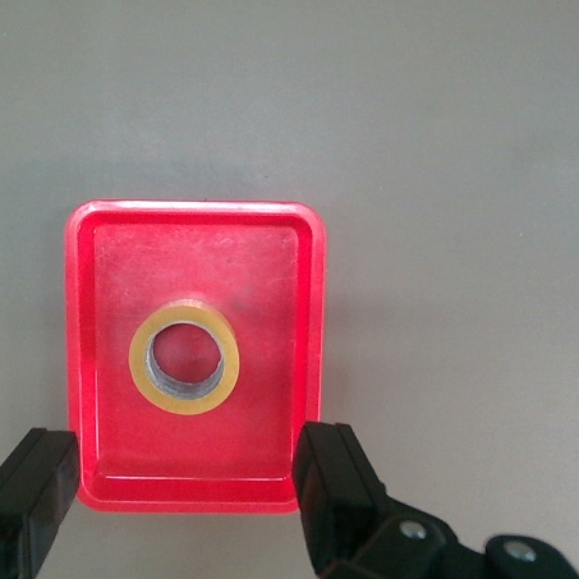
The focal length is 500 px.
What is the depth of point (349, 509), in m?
0.154
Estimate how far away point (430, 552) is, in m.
0.119
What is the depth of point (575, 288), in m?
0.533
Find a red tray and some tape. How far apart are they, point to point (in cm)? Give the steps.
Red tray: at (248, 258), depth ≈ 53.0 cm
Tape: at (177, 398), depth ≈ 49.9 cm
Gap across the image ≈ 16.0 cm
Depth gap = 53.0 − 49.9 = 3.1 cm
Distance = √(gap across the image² + depth gap²) = √(16.0² + 3.1²) = 16.3 cm
